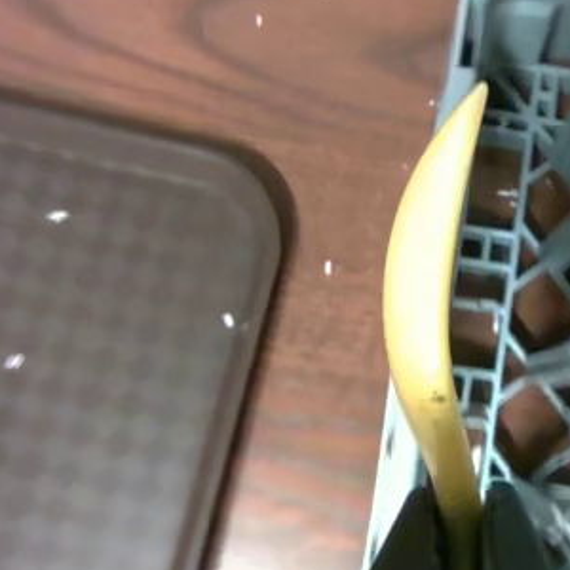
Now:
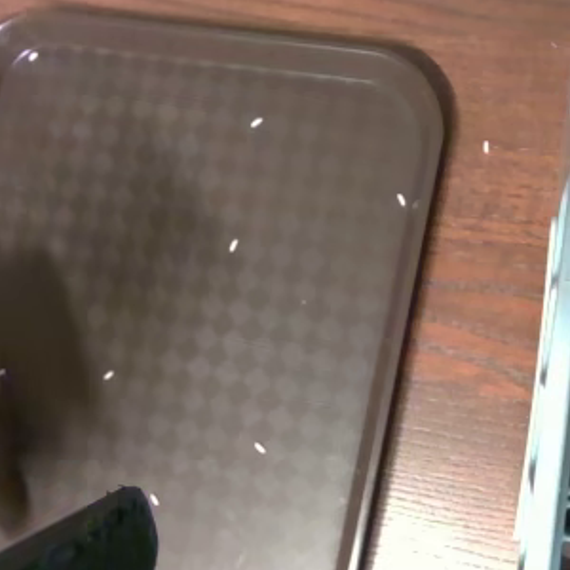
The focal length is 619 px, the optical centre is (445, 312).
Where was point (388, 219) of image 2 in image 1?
[211, 338]
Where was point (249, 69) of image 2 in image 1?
[55, 152]
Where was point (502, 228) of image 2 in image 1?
[341, 358]
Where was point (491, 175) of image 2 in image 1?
[332, 298]
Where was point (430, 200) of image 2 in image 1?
[262, 322]
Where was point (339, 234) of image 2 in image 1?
[152, 354]
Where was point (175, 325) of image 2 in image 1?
out of view
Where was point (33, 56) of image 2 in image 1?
out of view
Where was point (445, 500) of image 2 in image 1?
out of view
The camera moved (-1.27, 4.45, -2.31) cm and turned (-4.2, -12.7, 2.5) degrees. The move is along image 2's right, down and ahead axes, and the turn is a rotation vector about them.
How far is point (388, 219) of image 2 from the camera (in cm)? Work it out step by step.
In image 1: (211, 338)
Lens distortion: small
Without the rotation = (211, 338) rotated by (4.2, 12.7, -2.5) degrees = (358, 299)
Shift in y = 299 - 219 = 80 px
Pixels from centre = 299 - 312 = -13 px
Depth = (focal length · move down - pixels from centre · move ahead) / shift = (619 · 4.45 - (-13) · (-2.31)) / 80 = (2754.55 - 30.03) / 80 = 2724.52 / 80 = 34.1 cm
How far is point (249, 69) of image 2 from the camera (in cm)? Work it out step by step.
In image 1: (55, 152)
Lens distortion: small
Without the rotation = (55, 152) rotated by (4.2, 12.7, -2.5) degrees = (214, 135)
Shift in y = 135 - 69 = 66 px
Pixels from centre = 135 - 312 = -177 px
Depth = (focal length · move down - pixels from centre · move ahead) / shift = (619 · 4.45 - (-177) · (-2.31)) / 66 = (2754.55 - 408.87) / 66 = 2345.68 / 66 = 35.5 cm
